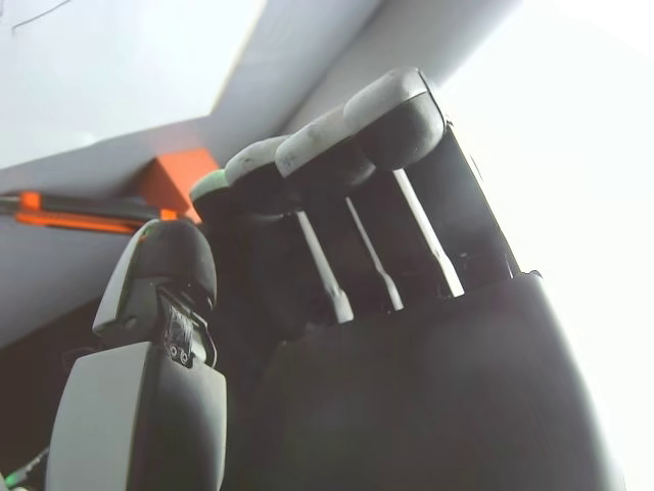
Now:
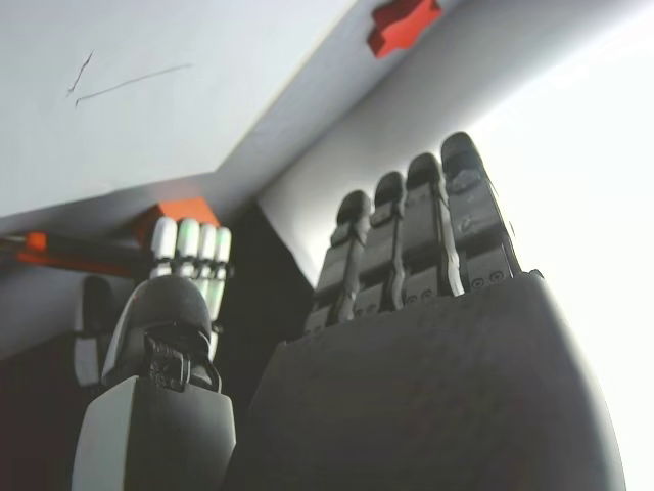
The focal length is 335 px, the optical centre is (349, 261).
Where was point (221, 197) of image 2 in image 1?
[225, 148]
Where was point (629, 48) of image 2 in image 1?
out of view
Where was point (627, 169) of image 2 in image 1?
out of view
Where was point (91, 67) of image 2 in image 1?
out of view
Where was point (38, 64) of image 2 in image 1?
out of view
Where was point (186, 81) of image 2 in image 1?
out of view
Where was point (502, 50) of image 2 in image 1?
out of view
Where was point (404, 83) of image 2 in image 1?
out of view
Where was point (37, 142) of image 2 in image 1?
out of view
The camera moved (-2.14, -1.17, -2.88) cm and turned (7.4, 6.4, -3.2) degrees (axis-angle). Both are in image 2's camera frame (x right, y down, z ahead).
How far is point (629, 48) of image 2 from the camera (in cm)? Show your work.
In image 1: out of view, so can't triangulate
Depth by eye: about 28.3 cm
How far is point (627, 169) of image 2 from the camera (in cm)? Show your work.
In image 1: out of view, so can't triangulate
Depth by eye: about 32.6 cm
